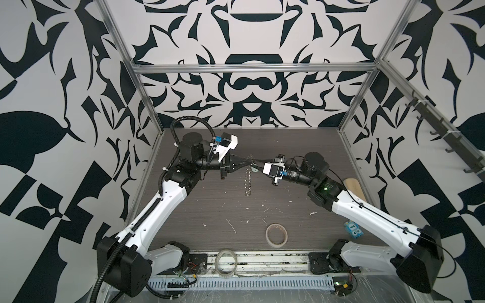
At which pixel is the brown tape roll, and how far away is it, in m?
(269, 242), 0.792 m
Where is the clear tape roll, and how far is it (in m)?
(216, 258), 0.728 m
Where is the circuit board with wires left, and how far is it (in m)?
(197, 263), 0.743 m
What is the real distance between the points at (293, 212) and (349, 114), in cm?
70.4
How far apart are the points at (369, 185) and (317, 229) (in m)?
0.43
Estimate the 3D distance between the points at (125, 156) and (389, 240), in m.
1.04
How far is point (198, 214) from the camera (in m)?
0.89
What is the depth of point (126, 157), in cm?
93.4
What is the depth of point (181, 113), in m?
1.17
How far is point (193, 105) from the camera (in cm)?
113.7
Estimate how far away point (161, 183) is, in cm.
51.3
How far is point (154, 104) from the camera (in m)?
1.14
